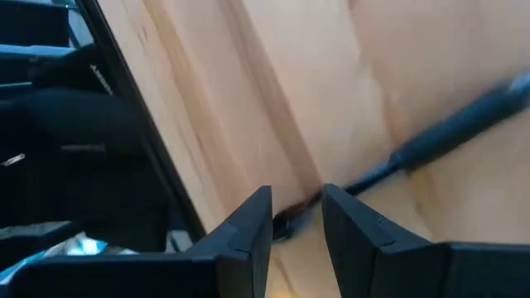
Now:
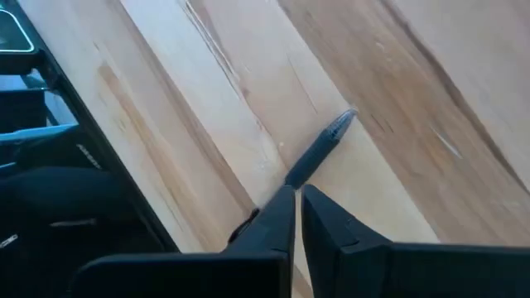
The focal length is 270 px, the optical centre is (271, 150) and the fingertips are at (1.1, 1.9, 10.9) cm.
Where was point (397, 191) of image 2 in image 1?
out of view
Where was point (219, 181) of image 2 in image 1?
[272, 134]
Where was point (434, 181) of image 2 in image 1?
out of view
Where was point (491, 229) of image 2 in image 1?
out of view
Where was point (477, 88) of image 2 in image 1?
out of view
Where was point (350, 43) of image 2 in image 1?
out of view
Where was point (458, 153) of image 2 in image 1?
out of view
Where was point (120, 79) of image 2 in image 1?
out of view
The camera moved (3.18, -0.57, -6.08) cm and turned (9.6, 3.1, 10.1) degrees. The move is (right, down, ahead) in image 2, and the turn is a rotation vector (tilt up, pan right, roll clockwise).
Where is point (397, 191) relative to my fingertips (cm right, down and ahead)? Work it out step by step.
In image 1: out of view, so can't triangulate
Depth by eye: about 14.2 cm
Right of the camera = (x - centre x) * depth / focal length = (397 - 271) * 14.2 / 270 = 6.6 cm
Down from the camera = (y - centre y) * depth / focal length = (191 - 150) * 14.2 / 270 = 2.2 cm
From the fingertips = (right, down, depth) - fingertips = (6.6, 2.2, 14.2) - (1.1, 1.9, 10.9) = (5.5, 0.3, 3.3) cm
Between the fingers? no
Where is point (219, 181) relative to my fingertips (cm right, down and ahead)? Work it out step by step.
In image 1: (272, 134)
Lens distortion: small
Without the rotation = (272, 134) rotated by (-9.6, -3.1, -10.1) degrees = (259, 181)
Parallax in x = 259 - 219 = 40 px
Pixels from centre = 259 - 271 = -12 px
Depth = (focal length * move right - pixels from centre * move ahead) / parallax = (270 * 3.18 - (-12) * (-6.08)) / 40 = (858.6 - 72.96) / 40 = 785.64 / 40 = 19.6 cm
Right of the camera = (x - centre x) * depth / focal length = (219 - 271) * 19.6 / 270 = -3.8 cm
Down from the camera = (y - centre y) * depth / focal length = (181 - 150) * 19.6 / 270 = 2.3 cm
From the fingertips = (right, down, depth) - fingertips = (-3.8, 2.3, 19.6) - (1.1, 1.9, 10.9) = (-4.9, 0.4, 8.7) cm
Between the fingers? no
